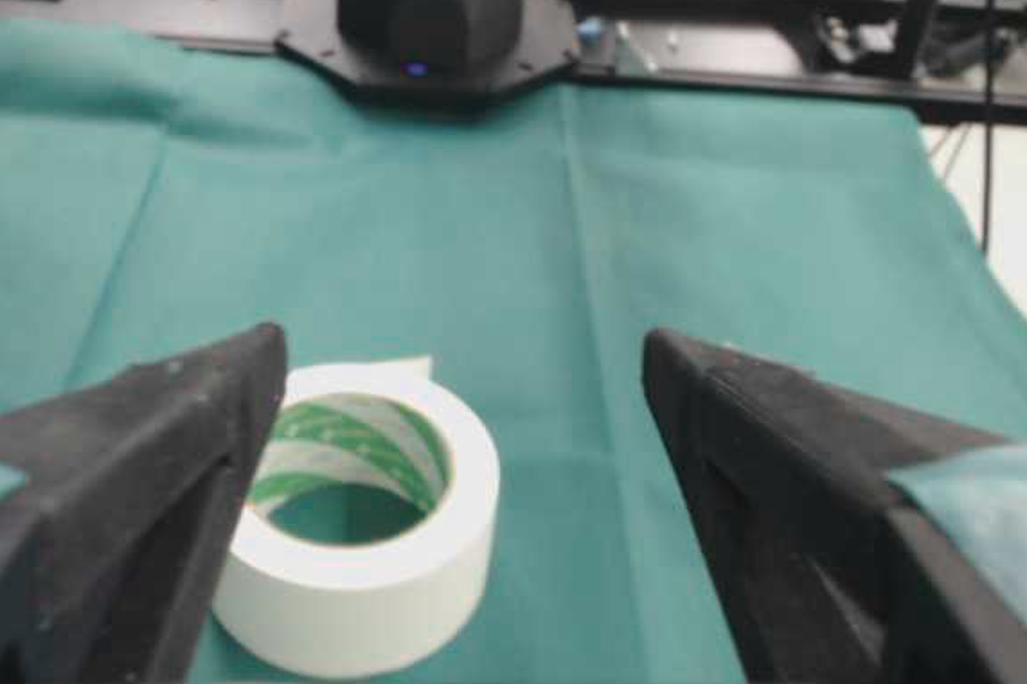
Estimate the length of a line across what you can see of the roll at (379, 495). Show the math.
Real size ≈ 12.1 cm
Edges: (323, 677), (417, 375)
Apparent size = √((417 − 323)² + (677 − 375)²) = 316 px
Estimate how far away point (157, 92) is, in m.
0.72
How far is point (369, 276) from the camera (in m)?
0.61
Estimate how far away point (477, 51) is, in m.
0.77
